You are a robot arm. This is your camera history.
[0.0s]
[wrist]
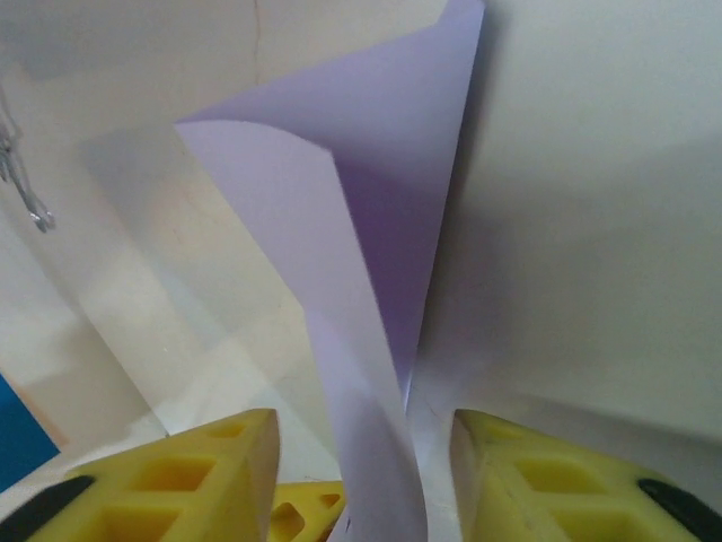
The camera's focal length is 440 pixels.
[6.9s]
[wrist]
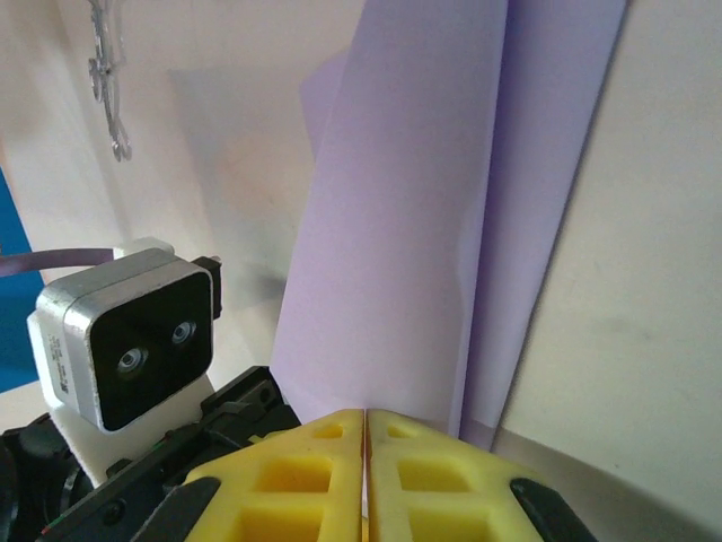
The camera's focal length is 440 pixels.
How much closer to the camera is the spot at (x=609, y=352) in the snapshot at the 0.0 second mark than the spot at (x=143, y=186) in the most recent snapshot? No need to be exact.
13 inches.
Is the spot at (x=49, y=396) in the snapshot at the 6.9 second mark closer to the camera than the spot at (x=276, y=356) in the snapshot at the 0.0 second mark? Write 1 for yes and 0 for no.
1
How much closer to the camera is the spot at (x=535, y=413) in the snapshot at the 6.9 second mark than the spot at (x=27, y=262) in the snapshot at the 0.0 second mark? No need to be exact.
23 inches.
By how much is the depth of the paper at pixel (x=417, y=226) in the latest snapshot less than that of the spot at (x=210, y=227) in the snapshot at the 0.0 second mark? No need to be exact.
4 inches.
